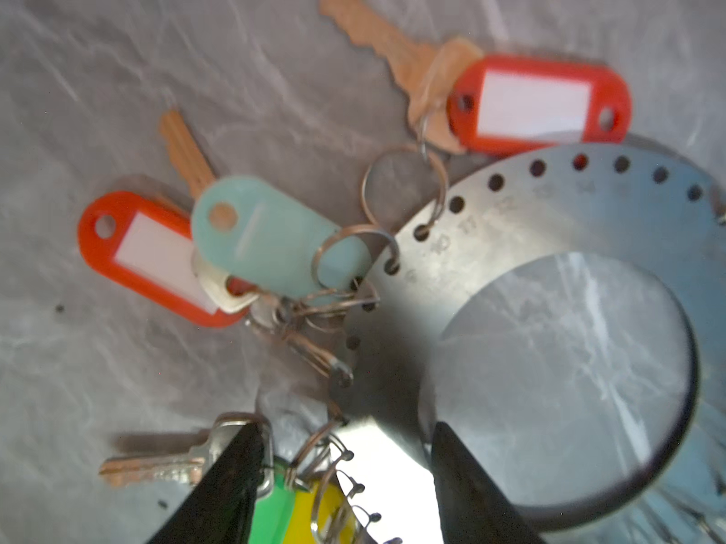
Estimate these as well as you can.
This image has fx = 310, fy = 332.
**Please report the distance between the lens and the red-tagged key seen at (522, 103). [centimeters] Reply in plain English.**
Looking through the camera, the red-tagged key seen at (522, 103) is about 8.1 cm away.

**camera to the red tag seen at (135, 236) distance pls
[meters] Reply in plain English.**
The distance from the camera to the red tag seen at (135, 236) is 0.087 m.

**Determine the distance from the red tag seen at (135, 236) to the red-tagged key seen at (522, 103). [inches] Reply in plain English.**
The distance separating the red tag seen at (135, 236) and the red-tagged key seen at (522, 103) is roughly 4.4 in.

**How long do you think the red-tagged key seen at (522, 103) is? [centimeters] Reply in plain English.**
Judging from the image, the red-tagged key seen at (522, 103) is about 4.9 cm long.

